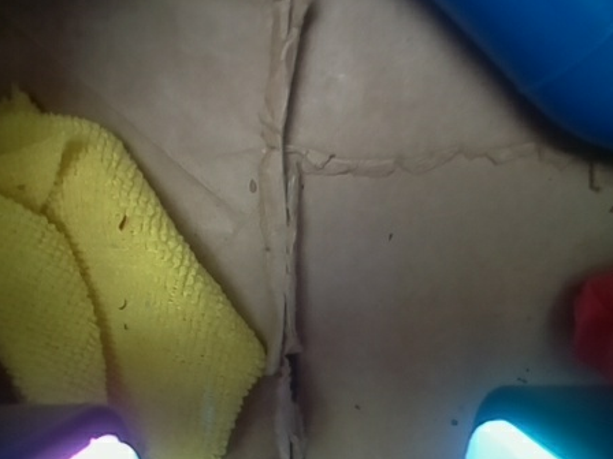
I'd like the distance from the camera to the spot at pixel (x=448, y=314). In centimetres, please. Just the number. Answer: 16
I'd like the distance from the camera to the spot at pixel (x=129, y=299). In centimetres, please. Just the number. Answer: 14
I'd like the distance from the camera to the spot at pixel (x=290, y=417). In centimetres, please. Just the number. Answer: 15
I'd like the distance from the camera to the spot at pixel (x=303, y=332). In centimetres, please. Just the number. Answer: 16
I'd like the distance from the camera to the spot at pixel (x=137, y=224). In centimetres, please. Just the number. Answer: 14
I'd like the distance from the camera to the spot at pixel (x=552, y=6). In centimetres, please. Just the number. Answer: 11
